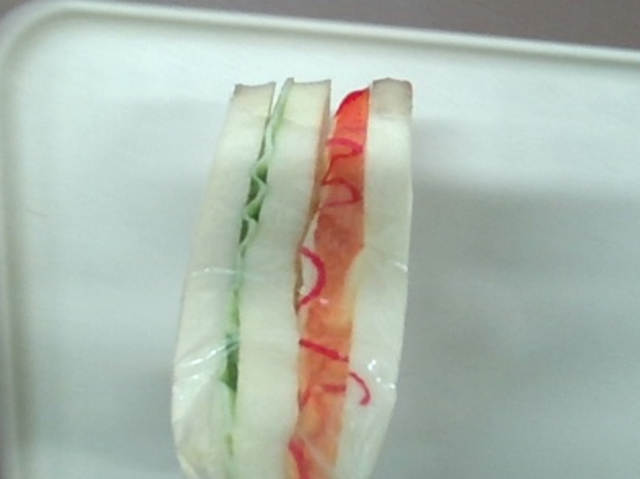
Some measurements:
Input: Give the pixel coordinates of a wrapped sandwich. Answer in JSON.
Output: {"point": [294, 359]}
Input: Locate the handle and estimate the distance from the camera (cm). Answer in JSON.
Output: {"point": null, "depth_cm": null}
